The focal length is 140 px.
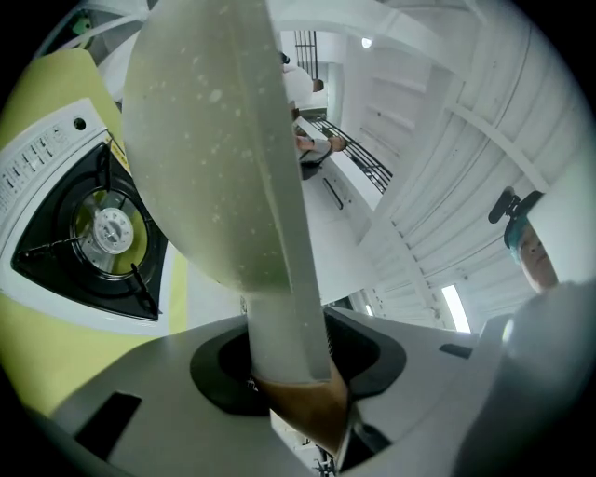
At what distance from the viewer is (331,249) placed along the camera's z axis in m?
3.437

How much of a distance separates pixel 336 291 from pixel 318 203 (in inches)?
95.77

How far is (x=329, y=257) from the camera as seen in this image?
3.355m

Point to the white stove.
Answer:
(101, 233)

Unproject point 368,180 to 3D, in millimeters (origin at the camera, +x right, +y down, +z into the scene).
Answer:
(1540, -1280, 2729)

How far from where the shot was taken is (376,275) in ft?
10.197

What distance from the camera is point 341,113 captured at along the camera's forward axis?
4985mm

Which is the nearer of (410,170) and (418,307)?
(410,170)

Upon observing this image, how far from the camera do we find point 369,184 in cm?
266.6

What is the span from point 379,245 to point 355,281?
1.000 m

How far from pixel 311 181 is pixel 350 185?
184.0 cm

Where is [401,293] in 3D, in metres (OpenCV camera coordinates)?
(2.139, 1.114, 2.388)

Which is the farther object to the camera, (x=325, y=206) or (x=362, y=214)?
(x=325, y=206)

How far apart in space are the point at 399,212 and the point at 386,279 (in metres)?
1.620

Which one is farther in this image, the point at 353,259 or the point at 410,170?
the point at 353,259

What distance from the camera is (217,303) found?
1.389 meters

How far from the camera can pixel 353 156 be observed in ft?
11.916

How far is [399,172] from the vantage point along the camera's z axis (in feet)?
4.932
